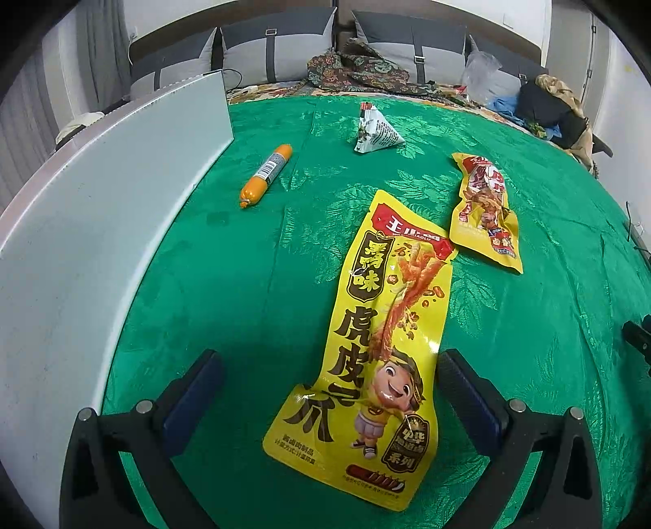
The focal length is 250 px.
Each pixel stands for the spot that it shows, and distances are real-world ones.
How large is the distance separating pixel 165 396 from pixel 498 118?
122.6cm

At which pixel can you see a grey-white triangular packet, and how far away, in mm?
(376, 130), 216 mm

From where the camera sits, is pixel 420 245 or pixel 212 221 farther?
pixel 212 221

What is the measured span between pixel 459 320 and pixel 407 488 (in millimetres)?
89

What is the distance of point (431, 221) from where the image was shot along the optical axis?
0.169 meters

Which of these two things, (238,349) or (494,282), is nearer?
(238,349)

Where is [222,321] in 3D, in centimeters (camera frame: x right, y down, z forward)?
(-5.7, 2.2, 12.5)

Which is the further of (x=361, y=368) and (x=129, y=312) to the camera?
(x=129, y=312)

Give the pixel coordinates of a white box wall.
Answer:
(94,228)

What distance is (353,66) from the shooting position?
789 millimetres

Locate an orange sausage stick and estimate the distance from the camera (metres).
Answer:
[267,175], 0.186 metres

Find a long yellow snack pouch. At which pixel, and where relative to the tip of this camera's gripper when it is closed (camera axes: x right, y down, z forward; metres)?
[379, 326], offset (0.022, -0.014, -0.023)

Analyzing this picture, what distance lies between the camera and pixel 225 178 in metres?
0.211

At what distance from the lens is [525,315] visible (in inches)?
4.80

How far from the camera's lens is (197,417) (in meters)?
0.076

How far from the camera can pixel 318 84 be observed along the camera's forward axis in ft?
2.371

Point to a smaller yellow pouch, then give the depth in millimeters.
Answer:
(486, 212), 151 millimeters

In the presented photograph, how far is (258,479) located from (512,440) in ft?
0.318

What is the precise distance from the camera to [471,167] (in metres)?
0.208

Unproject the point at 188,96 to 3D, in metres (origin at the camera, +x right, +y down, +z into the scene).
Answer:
(-0.125, -0.164, 0.153)

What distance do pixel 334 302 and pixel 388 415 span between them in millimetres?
64

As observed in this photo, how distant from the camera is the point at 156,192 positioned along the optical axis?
0.489 ft
